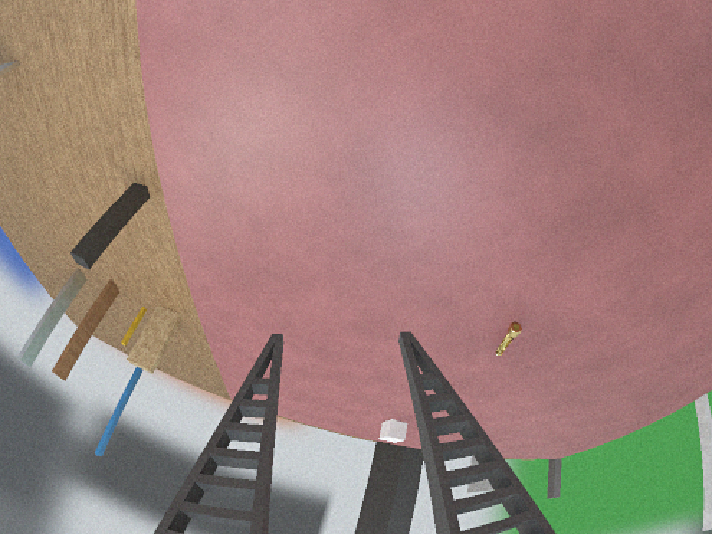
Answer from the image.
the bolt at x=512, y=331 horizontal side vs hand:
right
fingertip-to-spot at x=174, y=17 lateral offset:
left by 0.092 metres
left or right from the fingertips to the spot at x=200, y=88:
left
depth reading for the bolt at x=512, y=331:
0.240 metres
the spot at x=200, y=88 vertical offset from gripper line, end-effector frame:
up by 0.100 metres
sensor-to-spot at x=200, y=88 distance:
0.169 metres
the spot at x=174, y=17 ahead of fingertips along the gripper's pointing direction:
0.088 metres
